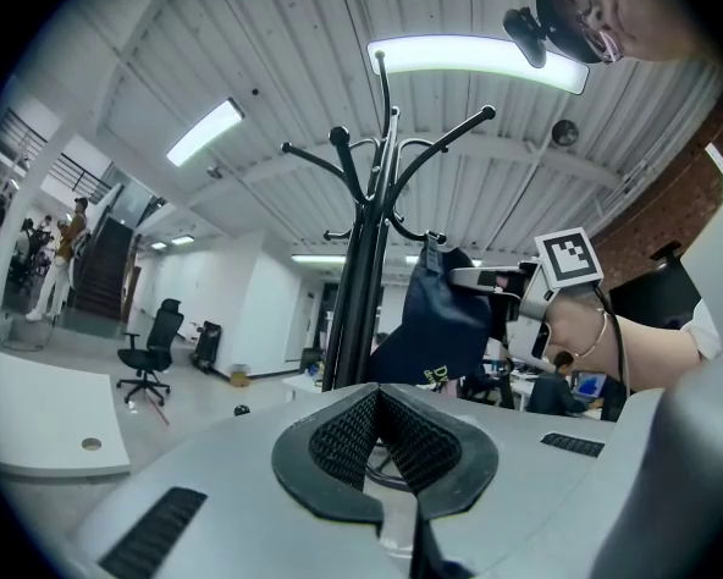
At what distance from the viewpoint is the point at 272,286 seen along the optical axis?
138.97 inches

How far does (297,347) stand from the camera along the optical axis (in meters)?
4.216

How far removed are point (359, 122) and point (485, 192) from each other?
1.526 metres

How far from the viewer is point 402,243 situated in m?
3.221

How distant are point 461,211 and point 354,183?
8.135 feet

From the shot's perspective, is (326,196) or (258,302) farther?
(258,302)

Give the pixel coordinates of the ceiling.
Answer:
[283,93]

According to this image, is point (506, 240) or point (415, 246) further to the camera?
point (415, 246)

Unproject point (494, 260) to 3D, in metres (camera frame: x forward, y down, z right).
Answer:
(2.739, -0.514, 2.286)

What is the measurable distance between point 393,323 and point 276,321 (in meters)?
2.595

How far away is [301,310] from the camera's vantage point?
4328 mm

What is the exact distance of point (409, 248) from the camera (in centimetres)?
321.3

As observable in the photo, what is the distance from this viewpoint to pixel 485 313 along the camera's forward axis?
22.5 centimetres

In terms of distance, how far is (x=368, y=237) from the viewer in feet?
0.812

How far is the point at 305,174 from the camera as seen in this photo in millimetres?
2002

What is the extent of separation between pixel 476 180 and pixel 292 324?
4.211 m

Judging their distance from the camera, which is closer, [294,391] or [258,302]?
[294,391]

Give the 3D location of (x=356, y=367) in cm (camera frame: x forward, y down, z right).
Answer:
(21.2, 9.4, -0.7)
